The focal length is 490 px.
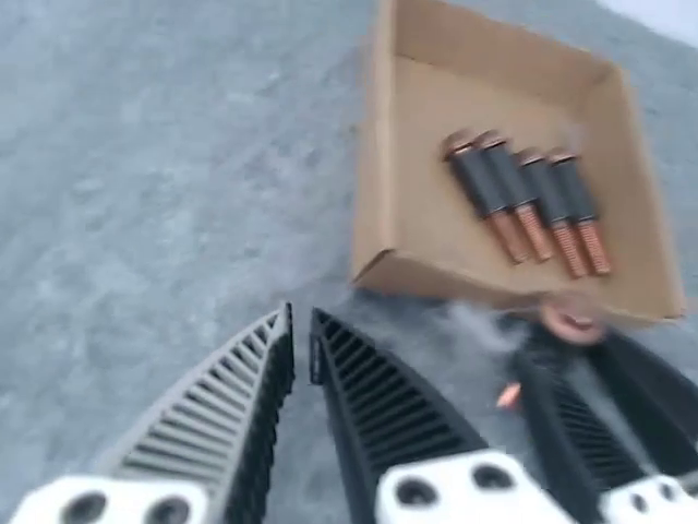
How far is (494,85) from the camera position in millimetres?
304

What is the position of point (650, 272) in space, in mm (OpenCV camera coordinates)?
(155, 4, 254)

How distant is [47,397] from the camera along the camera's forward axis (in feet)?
0.528

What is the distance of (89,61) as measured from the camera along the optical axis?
0.733 feet

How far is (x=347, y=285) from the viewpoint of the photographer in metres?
0.217

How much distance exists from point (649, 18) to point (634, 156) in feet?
0.669

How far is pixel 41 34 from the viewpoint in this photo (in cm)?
22.1

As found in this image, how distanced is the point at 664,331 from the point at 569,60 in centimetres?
16.3

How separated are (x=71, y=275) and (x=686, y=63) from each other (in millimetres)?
466

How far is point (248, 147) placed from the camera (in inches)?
9.14

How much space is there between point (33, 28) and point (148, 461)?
22.5 cm

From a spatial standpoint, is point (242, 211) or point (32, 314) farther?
point (242, 211)

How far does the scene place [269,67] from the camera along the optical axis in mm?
258

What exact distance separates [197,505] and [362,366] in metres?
0.045

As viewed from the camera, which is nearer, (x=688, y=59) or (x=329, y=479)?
(x=329, y=479)

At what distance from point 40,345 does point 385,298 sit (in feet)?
0.434

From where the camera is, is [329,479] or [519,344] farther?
[519,344]

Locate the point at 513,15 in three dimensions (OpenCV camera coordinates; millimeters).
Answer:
(116, -174, 347)

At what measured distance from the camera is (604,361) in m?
0.191

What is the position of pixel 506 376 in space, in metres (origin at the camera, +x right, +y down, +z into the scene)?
(0.072, 0.051, 0.226)

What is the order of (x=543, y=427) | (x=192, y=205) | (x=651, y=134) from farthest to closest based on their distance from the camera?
(x=651, y=134), (x=192, y=205), (x=543, y=427)

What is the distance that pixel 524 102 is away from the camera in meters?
0.307

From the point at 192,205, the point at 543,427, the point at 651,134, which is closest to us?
the point at 543,427
